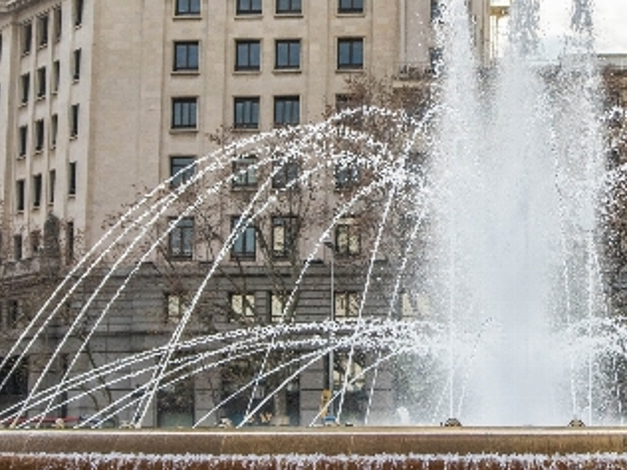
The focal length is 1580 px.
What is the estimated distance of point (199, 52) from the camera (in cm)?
6835

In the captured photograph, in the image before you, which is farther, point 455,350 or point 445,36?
point 445,36

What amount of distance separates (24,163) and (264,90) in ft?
44.1

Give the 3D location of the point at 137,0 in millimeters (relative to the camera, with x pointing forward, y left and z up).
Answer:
(69203, 7498, 10102)

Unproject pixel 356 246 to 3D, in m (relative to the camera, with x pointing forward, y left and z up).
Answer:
(58.94, -1.59, -0.43)

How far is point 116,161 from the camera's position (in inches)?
2692

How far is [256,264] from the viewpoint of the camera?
60.4m

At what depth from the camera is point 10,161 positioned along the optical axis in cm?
7571

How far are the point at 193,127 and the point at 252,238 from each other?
25.5 feet

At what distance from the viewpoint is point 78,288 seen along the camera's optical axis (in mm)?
62756

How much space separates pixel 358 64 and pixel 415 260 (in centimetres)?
1671

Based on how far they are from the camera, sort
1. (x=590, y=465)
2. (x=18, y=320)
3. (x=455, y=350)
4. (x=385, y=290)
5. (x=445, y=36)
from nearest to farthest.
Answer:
(x=590, y=465)
(x=455, y=350)
(x=445, y=36)
(x=385, y=290)
(x=18, y=320)

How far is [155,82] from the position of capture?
68398 mm

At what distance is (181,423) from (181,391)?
138 cm

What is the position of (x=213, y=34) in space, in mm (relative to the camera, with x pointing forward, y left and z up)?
(68080, 4234, 8542)

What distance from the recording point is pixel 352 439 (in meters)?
11.6

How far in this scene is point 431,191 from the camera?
1461 inches

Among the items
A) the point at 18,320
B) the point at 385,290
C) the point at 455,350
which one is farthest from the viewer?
the point at 18,320

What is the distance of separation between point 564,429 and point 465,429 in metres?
0.80

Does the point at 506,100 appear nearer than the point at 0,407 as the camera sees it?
Yes

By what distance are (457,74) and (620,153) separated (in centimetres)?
1933

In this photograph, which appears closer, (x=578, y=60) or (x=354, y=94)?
(x=578, y=60)

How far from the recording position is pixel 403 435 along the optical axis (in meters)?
11.9
